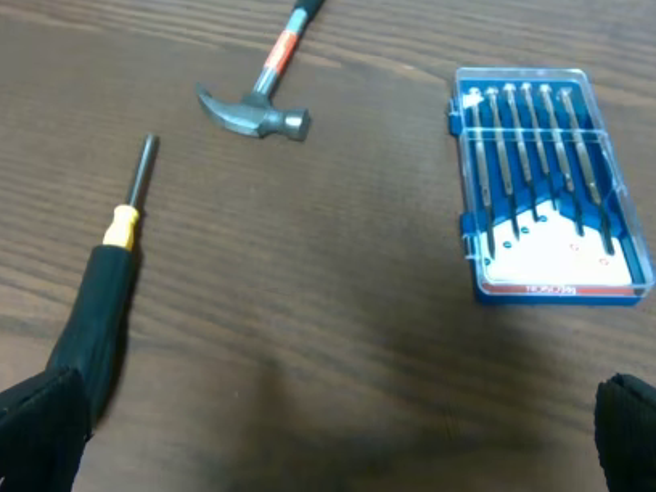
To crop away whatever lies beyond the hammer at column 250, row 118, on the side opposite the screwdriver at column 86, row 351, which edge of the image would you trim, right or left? Right.
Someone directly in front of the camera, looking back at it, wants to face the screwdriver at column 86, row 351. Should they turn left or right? Right.
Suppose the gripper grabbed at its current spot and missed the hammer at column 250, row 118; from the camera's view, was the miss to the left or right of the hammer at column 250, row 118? Right.
